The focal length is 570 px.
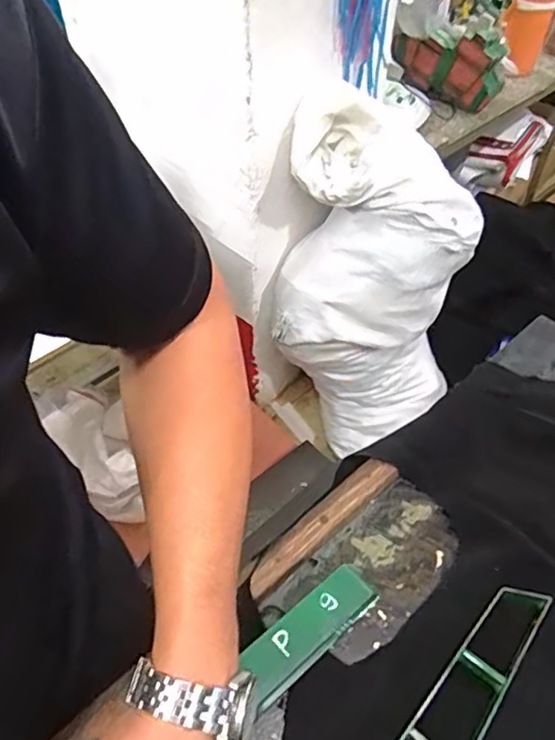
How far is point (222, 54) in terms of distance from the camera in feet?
3.556

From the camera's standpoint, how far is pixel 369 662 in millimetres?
462

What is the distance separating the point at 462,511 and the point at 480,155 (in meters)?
1.698

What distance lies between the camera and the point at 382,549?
1.729ft

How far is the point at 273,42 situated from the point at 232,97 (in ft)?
0.407

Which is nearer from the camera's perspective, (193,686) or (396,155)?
(193,686)

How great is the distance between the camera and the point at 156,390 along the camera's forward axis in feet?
1.159

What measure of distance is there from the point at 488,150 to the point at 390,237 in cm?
94.0

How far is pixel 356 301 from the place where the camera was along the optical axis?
1.318 m

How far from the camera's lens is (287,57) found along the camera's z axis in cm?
111.2

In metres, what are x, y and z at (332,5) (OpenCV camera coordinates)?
(0.110, -0.734, 1.154)

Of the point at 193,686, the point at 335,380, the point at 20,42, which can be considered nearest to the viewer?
the point at 20,42

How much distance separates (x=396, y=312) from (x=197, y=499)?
1066 millimetres

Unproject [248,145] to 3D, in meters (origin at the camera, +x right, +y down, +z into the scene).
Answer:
(-0.061, -0.469, 1.198)

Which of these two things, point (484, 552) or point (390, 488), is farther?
point (390, 488)

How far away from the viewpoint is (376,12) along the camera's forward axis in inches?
47.43

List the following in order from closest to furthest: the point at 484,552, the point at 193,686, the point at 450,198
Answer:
the point at 193,686 → the point at 484,552 → the point at 450,198

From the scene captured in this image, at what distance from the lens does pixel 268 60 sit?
108.9 cm

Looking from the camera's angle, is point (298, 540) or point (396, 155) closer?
point (298, 540)

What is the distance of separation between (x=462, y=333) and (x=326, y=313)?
1.914 ft

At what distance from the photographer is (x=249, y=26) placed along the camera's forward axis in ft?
3.387

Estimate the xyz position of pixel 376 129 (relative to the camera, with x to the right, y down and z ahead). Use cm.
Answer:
(20.6, -50.0, 119.5)
